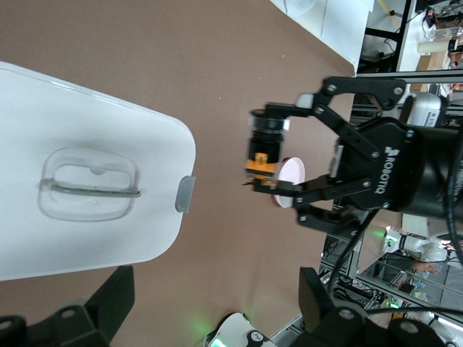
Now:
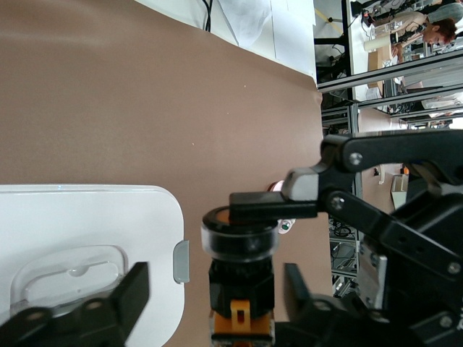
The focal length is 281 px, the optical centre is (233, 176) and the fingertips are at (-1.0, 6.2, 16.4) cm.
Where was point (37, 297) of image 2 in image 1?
[62, 179]
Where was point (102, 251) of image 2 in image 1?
[120, 161]
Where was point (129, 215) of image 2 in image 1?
[149, 137]
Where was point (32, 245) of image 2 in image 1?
[66, 136]
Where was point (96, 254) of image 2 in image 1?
[114, 162]
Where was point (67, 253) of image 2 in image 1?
[91, 152]
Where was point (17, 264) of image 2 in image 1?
[50, 147]
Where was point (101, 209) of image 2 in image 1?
[126, 124]
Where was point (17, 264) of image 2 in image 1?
[51, 148]
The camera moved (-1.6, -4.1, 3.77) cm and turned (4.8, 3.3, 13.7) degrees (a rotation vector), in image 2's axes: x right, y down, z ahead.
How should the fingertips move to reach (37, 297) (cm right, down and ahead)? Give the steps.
Match in image 1: (62, 179)
Lens distortion: small
With the camera's turn undone = (62, 179) rotated by (-4.8, -3.3, -13.7) degrees = (46, 247)
Shift in y = 247 - 297 = -50 px
Pixels from centre = 247 - 176 = 71 px
Depth = (focal length · move down - pixels from centre · move ahead) / shift = (281 · (-4.1) - 71 · 3.77) / (-50) = (-1152.1 - 267.67) / (-50) = -1419.77 / (-50) = 28.4 cm
Right of the camera ≈ -20.1 cm
Down from the camera ≈ 12.4 cm
From the fingertips = (right, down, depth) - fingertips = (-20.1, 12.4, 28.4) - (-1.0, 6.2, 16.4) = (-19.1, 6.2, 12.0) cm
Would the fingertips close on that exact spot? no
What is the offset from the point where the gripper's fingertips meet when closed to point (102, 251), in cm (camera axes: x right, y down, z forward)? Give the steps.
Match in image 1: (120, 161)
Lens distortion: small
With the camera's turn undone = (120, 161) rotated by (-4.8, -3.3, -13.7) degrees = (103, 214)
Shift in y = 214 - 251 = -37 px
Pixels from centre = 214 - 176 = 38 px
Depth = (focal length · move down - pixels from centre · move ahead) / shift = (281 · (-4.1) - 38 · 3.77) / (-37) = (-1152.1 - 143.26) / (-37) = -1295.36 / (-37) = 35.0 cm
Right of the camera ≈ -16.5 cm
Down from the camera ≈ 9.4 cm
From the fingertips = (right, down, depth) - fingertips = (-16.5, 9.4, 35.0) - (-1.0, 6.2, 16.4) = (-15.5, 3.2, 18.6) cm
Would the fingertips close on that exact spot? no
